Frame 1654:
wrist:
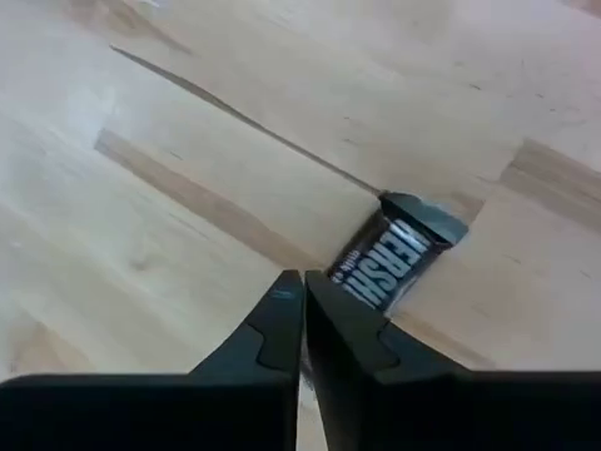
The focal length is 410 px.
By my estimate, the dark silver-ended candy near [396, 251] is 15.2 cm from the camera.
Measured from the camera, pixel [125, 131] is 17.8 cm away.
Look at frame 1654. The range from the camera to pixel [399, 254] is 15.2 cm.
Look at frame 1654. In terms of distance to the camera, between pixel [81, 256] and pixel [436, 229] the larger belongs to pixel [81, 256].
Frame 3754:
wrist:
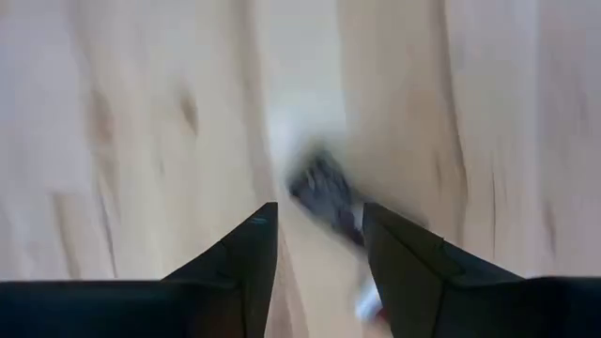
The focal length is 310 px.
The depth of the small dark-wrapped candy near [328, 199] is 17.4 cm.
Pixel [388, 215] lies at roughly 9.5 cm from the camera.
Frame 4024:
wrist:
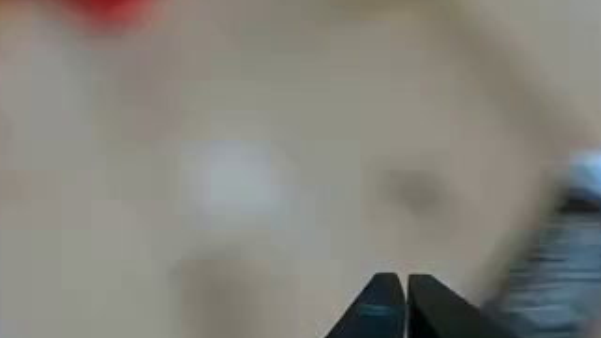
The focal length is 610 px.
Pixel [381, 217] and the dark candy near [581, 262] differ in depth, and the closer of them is the dark candy near [581, 262].
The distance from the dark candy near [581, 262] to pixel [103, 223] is 15.7 cm.
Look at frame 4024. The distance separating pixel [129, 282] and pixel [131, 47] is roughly 10.2 cm.
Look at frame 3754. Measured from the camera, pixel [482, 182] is 15.5 cm away.
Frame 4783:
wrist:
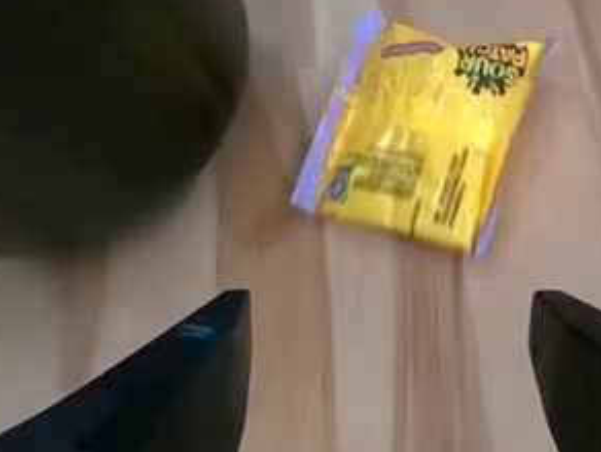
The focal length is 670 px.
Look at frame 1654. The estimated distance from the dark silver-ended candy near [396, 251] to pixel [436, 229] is 1.7 cm.
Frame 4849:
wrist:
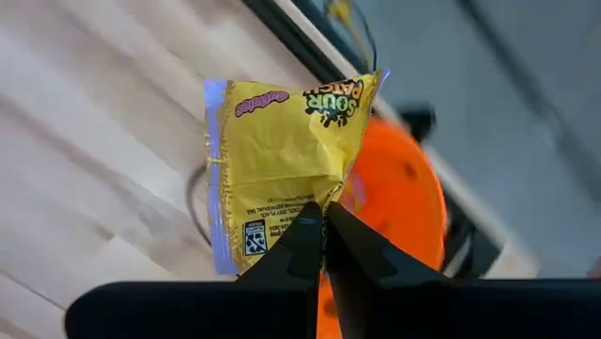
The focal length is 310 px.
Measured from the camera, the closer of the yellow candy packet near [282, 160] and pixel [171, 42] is the yellow candy packet near [282, 160].
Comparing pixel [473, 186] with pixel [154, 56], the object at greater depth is pixel [473, 186].
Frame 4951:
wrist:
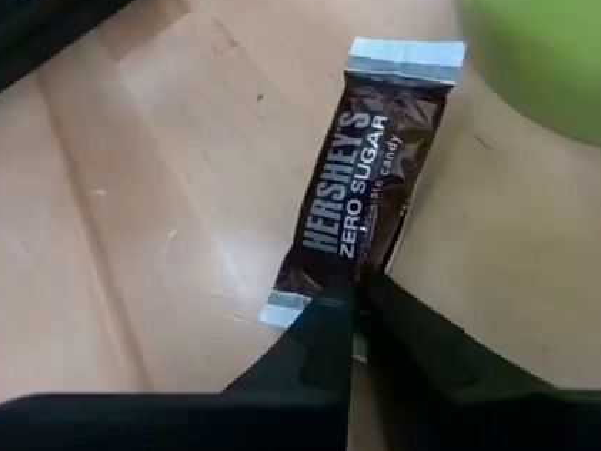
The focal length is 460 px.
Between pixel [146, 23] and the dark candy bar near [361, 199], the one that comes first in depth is the dark candy bar near [361, 199].
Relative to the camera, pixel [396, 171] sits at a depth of 10.2 cm.
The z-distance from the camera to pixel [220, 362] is 10.2 cm.
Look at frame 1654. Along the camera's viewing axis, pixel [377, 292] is 15.4 cm out.
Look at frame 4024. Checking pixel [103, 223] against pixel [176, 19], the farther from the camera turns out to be pixel [176, 19].
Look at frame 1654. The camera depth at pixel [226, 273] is 17.2 cm.
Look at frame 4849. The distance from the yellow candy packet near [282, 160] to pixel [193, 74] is 25.9 cm.
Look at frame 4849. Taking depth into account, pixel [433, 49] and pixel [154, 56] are 144.0 cm apart.
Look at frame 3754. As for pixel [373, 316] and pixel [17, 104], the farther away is pixel [17, 104].
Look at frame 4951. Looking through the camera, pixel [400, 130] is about 10.5 cm away.
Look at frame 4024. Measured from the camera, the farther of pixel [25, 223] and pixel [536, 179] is pixel [25, 223].
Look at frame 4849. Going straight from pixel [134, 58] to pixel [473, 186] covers 163.0 cm.
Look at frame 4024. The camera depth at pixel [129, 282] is 20.4 cm.
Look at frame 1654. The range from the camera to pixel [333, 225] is 16.3 cm.
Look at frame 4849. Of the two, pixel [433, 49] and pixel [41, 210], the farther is pixel [433, 49].
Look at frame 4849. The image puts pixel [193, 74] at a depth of 32.8 cm.
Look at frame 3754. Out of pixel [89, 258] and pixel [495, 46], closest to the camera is pixel [495, 46].
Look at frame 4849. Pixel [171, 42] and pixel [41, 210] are 21.0 cm apart.
